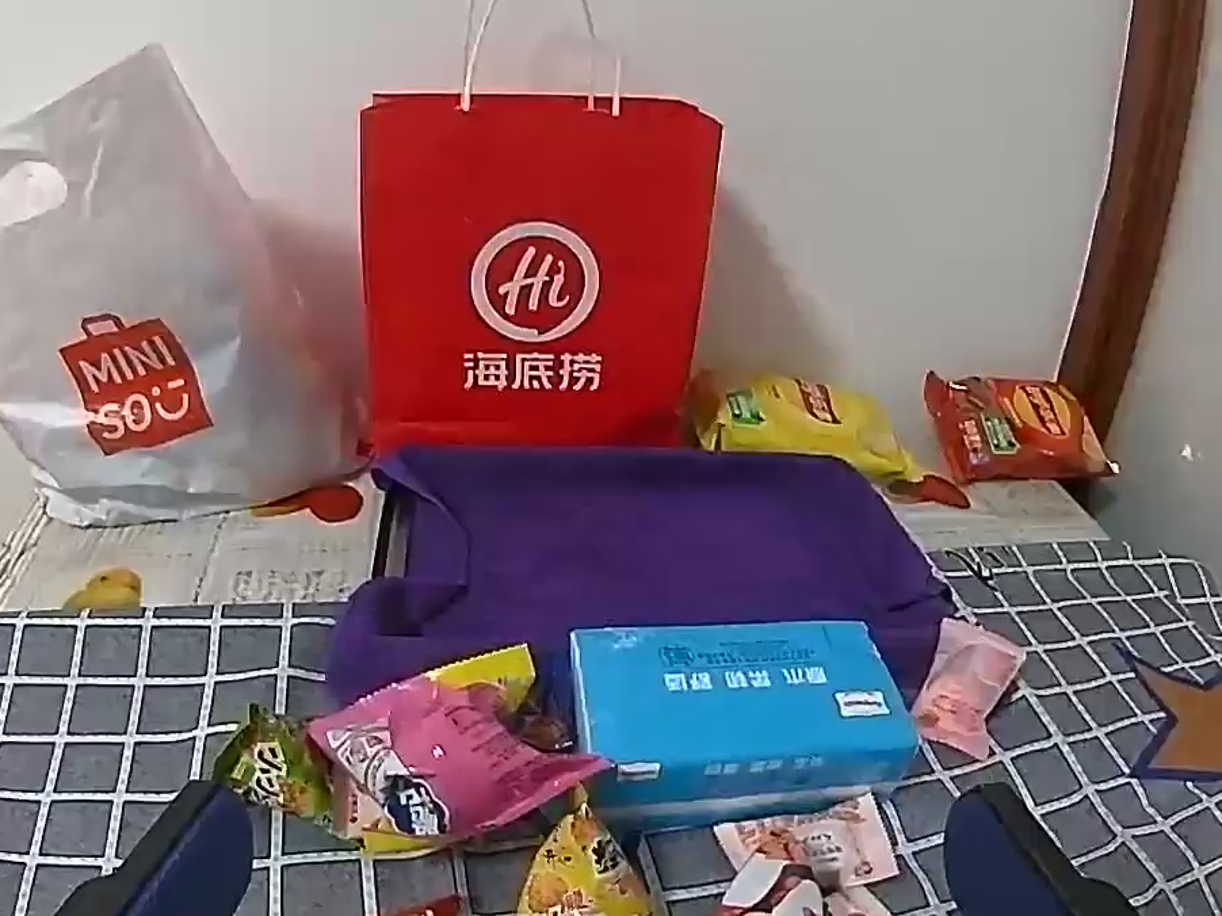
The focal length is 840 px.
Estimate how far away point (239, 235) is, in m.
0.460
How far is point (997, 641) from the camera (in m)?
0.437
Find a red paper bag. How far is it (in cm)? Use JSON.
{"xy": [535, 236], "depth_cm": 51.1}
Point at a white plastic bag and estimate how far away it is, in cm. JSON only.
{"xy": [129, 316], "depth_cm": 44.0}
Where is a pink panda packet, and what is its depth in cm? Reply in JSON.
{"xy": [972, 664], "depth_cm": 43.6}
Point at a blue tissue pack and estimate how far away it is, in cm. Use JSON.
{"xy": [709, 725], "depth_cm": 35.9}
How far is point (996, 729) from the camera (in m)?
0.440
